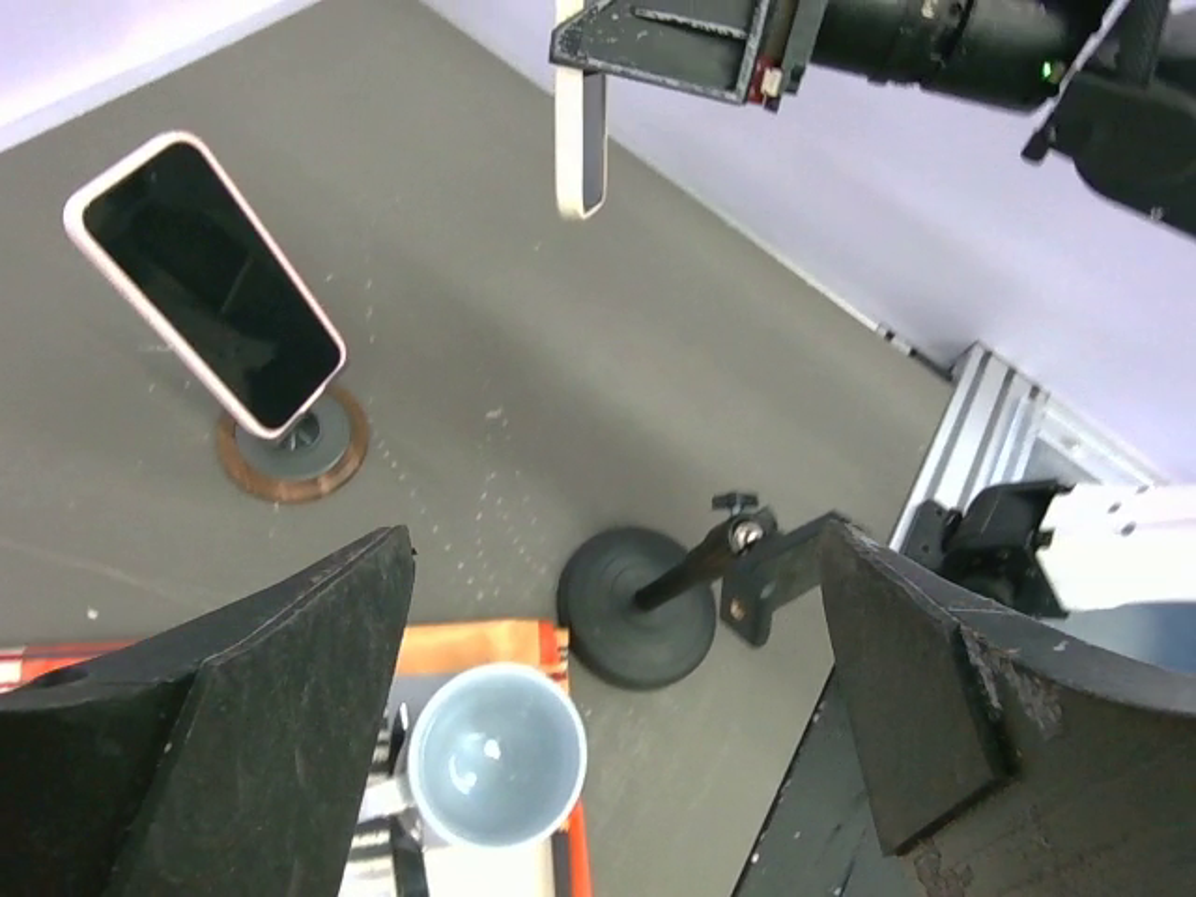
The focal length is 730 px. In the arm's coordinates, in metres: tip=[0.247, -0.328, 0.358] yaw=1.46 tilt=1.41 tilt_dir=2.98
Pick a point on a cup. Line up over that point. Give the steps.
Cup: pixel (492, 776)
Where the gripper would land: (458, 753)
Offset right in the picture ≈ 0.020 m
Offset up in the picture ≈ -0.011 m
Picture right, in the arm's axes = (cos(yaw), sin(yaw)) = (cos(1.46), sin(1.46)) = (0.111, 0.994)
Picture up, in the arm's axes = (-sin(yaw), cos(yaw)) = (-0.994, 0.111)
Move = offset right × picture right + offset up × picture up = 0.020 × (0.111, 0.994) + (-0.011) × (-0.994, 0.111) = (0.013, 0.019) m
Target = tip + move = (0.247, -0.328) + (0.013, 0.019) = (0.260, -0.309) m
Length of the move = √(0.013² + 0.019²) = 0.023 m
Lined up to begin with (within 0.02 m)? 0.023 ≥ 0.02, so no
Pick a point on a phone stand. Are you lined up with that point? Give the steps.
Phone stand: pixel (296, 468)
Where the gripper would land: (458, 753)
Offset right in the picture ≈ -0.121 m
Offset up in the picture ≈ 0.168 m
Picture right, in the arm's axes = (cos(yaw), sin(yaw)) = (cos(1.46), sin(1.46)) = (0.111, 0.994)
Picture up, in the arm's axes = (-sin(yaw), cos(yaw)) = (-0.994, 0.111)
Move = offset right × picture right + offset up × picture up = -0.121 × (0.111, 0.994) + 0.168 × (-0.994, 0.111) = (-0.180, -0.102) m
Target = tip + move = (0.247, -0.328) + (-0.180, -0.102) = (0.067, -0.430) m
Length of the move = √((-0.180)² + (-0.102)²) = 0.207 m
Lined up (within 0.02 m)? 0.207 ≥ 0.02, so no
